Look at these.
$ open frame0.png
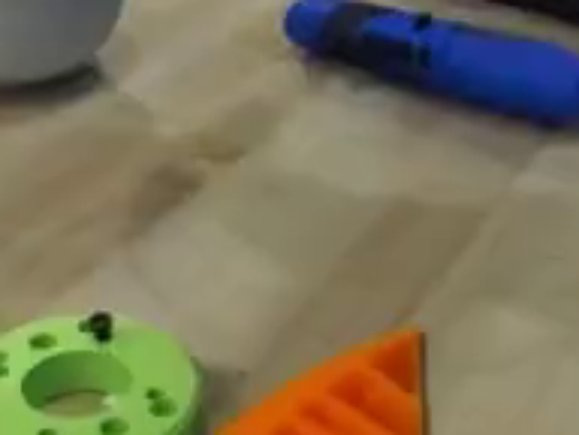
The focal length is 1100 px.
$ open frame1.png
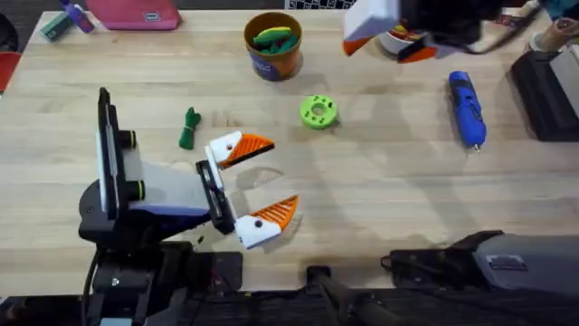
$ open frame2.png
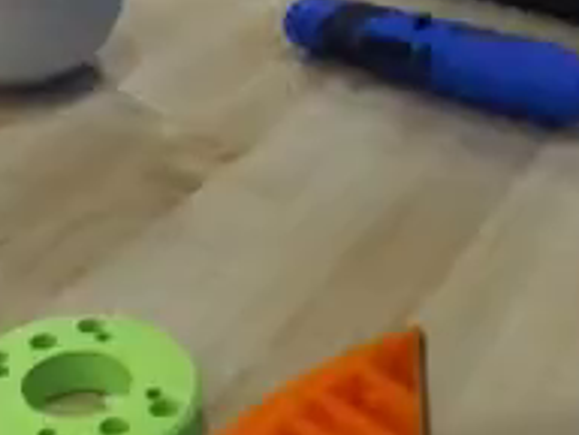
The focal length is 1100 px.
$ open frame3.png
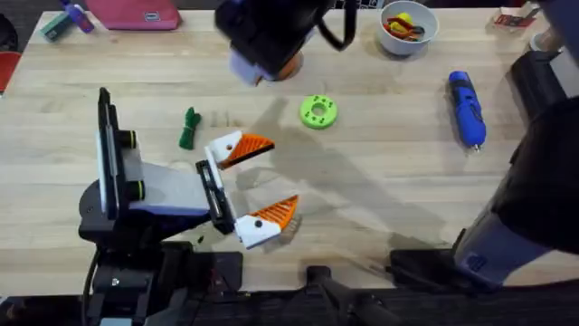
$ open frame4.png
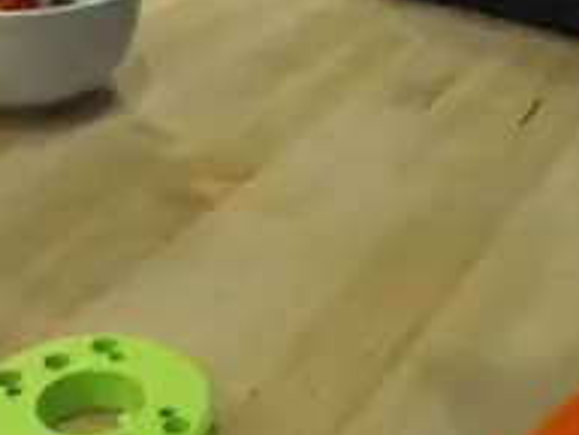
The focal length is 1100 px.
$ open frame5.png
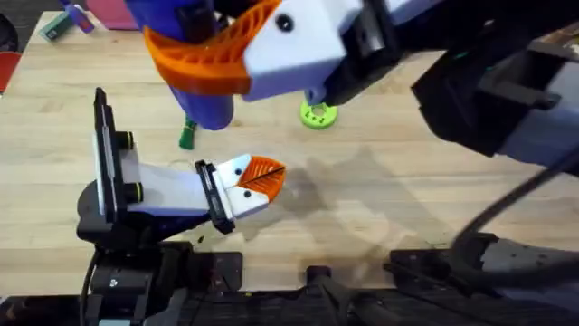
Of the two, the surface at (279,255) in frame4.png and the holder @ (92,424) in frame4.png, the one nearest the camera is the holder @ (92,424) in frame4.png.
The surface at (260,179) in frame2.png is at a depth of 58.1 centimetres.
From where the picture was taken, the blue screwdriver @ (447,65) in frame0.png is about 65.4 centimetres away.
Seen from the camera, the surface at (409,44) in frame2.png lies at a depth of 66.8 centimetres.
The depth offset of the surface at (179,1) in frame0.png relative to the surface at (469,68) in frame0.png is 14.9 centimetres.
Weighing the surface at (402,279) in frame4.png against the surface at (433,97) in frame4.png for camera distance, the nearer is the surface at (402,279) in frame4.png.
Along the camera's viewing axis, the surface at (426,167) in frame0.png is 60.2 centimetres out.
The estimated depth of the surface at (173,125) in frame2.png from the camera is 63.3 centimetres.
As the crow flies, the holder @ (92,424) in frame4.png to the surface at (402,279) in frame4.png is 16.7 centimetres.
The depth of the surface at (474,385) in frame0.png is 44.0 centimetres.
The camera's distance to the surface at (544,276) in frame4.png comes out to 52.3 centimetres.
